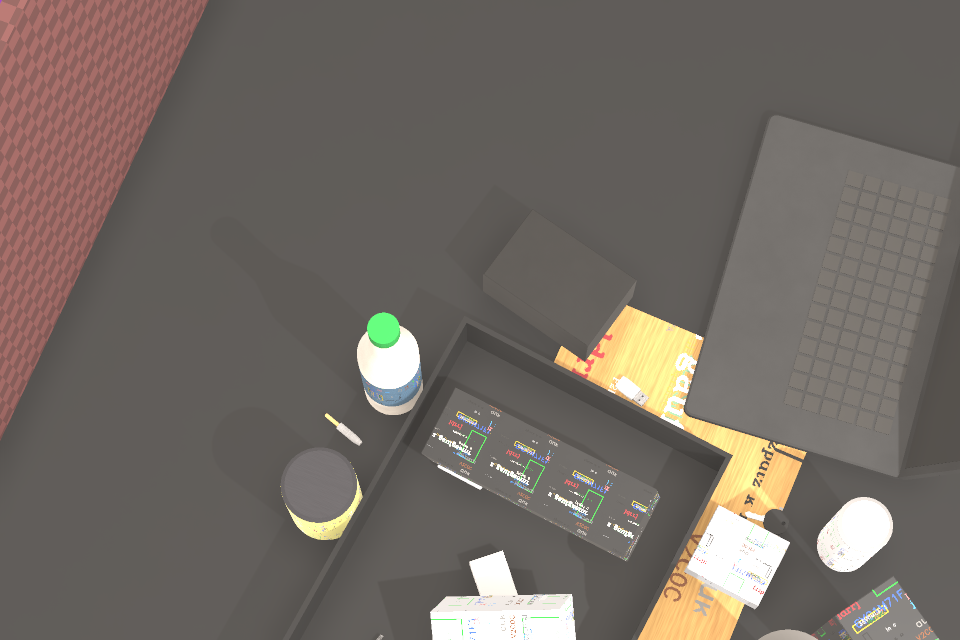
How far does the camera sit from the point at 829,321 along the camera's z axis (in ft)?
7.127

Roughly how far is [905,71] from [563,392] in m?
0.513

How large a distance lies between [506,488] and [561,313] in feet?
0.646

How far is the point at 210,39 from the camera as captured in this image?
2.272 m

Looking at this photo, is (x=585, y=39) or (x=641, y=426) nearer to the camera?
(x=641, y=426)

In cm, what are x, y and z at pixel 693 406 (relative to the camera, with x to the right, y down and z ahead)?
(21.8, 8.8, 215.0)

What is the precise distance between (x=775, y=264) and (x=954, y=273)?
0.184 metres

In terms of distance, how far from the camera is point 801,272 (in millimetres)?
2187

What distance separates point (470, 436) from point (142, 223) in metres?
0.439

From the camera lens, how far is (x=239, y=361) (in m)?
2.178

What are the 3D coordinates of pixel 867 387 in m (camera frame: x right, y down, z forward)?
(0.396, 0.069, 2.154)

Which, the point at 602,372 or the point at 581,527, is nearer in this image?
the point at 581,527

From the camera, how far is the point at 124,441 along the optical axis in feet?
7.072

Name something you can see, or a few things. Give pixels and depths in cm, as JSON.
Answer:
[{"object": "box", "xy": [737, 557], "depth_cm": 209.4}, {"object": "plug", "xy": [345, 430], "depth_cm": 215.0}]

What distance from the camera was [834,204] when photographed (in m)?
2.207

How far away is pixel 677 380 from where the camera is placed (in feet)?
7.118

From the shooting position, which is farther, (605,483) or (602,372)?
(602,372)

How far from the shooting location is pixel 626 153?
2.237 metres
